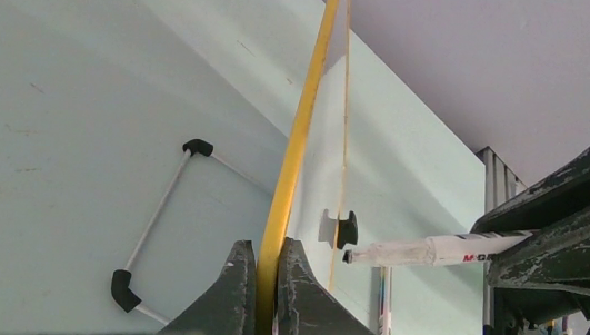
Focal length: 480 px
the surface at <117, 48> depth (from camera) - 405 mm
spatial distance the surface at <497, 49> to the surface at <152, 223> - 596 mm
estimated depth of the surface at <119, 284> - 289 mm
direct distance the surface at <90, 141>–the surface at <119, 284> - 109 mm
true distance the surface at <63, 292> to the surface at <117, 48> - 222 mm
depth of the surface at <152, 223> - 330 mm
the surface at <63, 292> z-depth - 268 mm
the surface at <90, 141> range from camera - 337 mm
